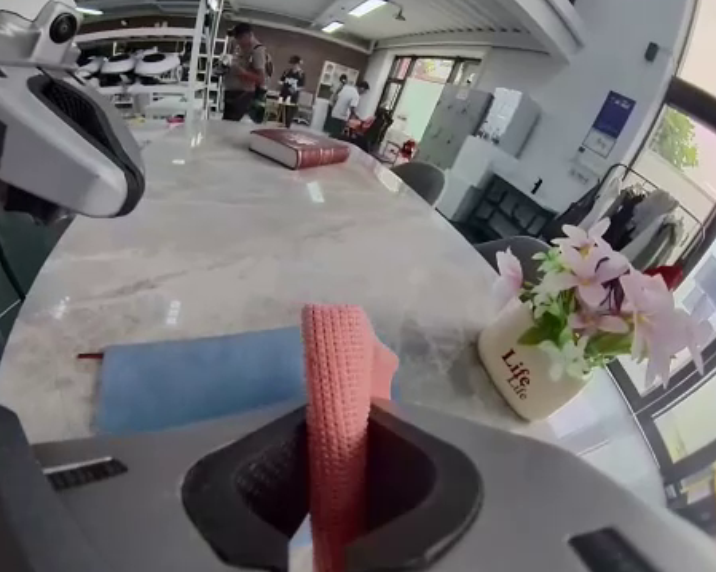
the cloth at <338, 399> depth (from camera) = 0.07 m
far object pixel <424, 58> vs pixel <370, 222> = pixel <424, 58>
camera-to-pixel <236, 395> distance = 0.14 m
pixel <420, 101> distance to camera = 3.77 m
